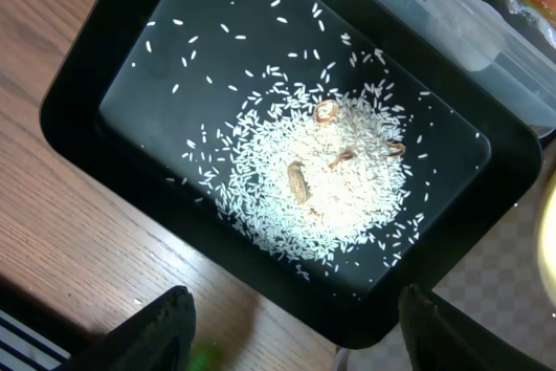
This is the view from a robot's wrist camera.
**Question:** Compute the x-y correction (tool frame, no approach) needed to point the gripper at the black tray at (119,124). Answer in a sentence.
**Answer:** Move 12.7 cm to the left and 0.2 cm up.

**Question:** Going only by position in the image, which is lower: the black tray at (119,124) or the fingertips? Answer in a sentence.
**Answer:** In the image, the fingertips appear lower than the black tray at (119,124).

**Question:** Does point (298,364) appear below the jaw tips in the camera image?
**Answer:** Yes.

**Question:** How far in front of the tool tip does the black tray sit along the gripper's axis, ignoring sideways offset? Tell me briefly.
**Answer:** 17.0 cm more.

